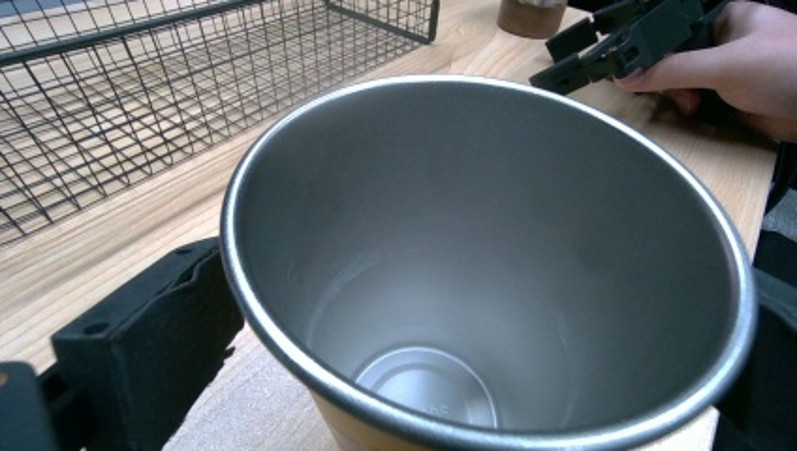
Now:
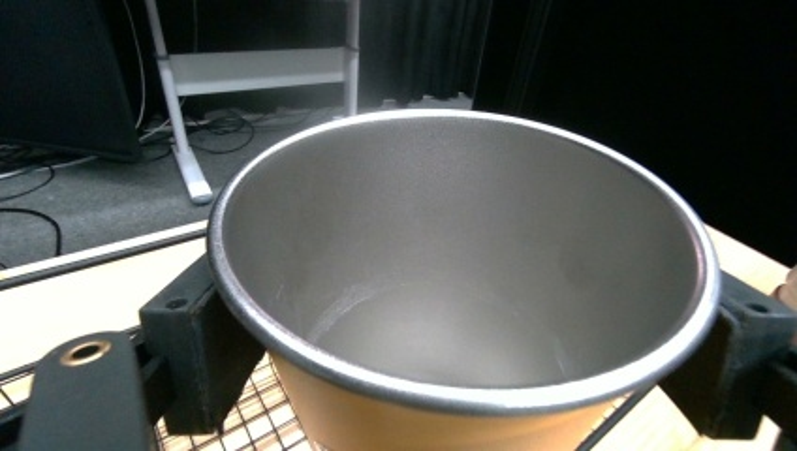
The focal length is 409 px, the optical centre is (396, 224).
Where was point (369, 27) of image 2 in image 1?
out of view
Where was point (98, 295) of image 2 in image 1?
out of view
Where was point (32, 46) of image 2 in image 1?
out of view
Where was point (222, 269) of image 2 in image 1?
on the gripper
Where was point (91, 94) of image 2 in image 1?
out of view
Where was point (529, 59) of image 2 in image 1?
out of view
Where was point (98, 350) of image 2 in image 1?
on the gripper
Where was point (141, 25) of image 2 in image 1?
out of view
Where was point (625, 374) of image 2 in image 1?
on the gripper
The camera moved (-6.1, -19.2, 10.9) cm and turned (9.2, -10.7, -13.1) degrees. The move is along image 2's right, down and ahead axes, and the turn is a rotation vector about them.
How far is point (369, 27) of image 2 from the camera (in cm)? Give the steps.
Same point in image 1: out of view, so can't triangulate
Depth: about 205.9 cm
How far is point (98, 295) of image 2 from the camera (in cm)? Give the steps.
Same point in image 1: out of view, so can't triangulate
Depth: about 28.3 cm
